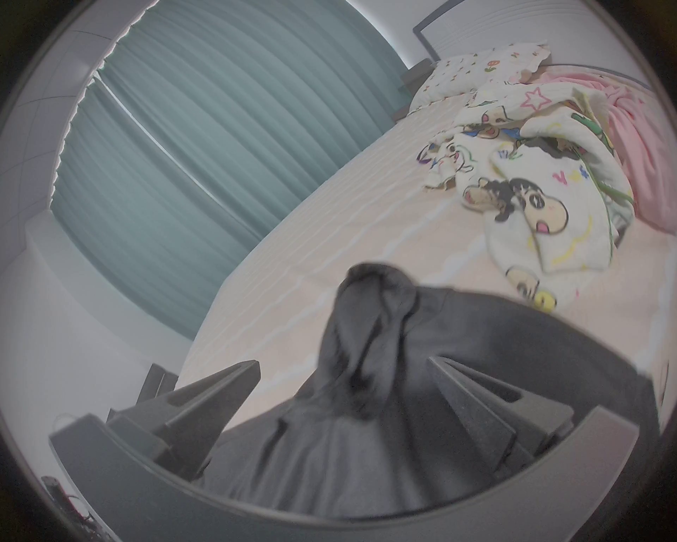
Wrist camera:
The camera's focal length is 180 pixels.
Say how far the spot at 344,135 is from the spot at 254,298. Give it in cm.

121.4 centimetres

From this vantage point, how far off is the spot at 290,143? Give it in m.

1.039 metres

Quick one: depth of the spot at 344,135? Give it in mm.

1073 millimetres

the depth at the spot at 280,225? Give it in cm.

91.2 centimetres

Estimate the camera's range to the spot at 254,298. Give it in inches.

16.7 inches

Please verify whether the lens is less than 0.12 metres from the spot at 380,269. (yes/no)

no

